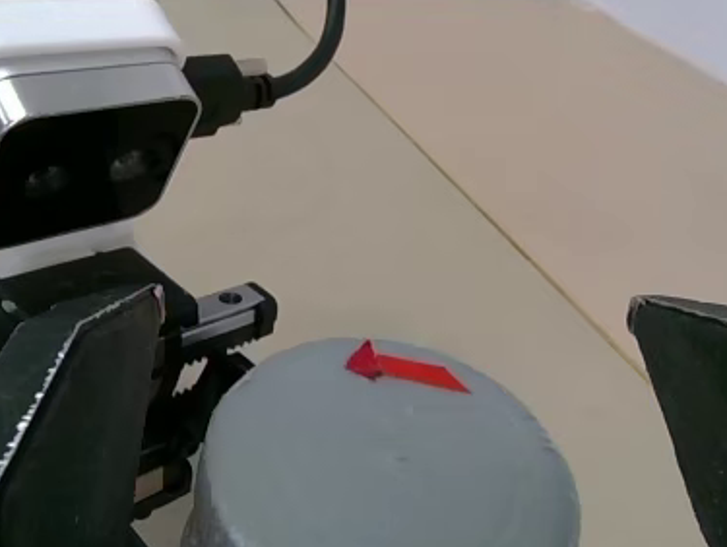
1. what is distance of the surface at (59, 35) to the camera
~133 mm.
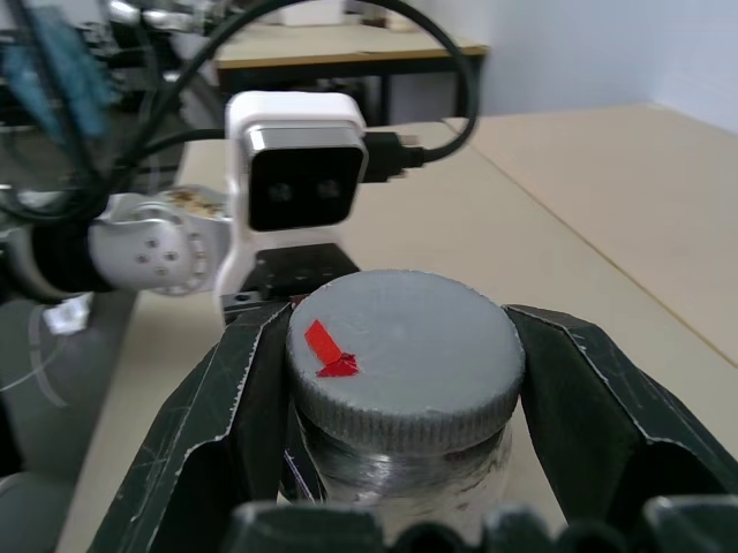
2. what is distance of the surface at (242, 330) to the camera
~81 mm.
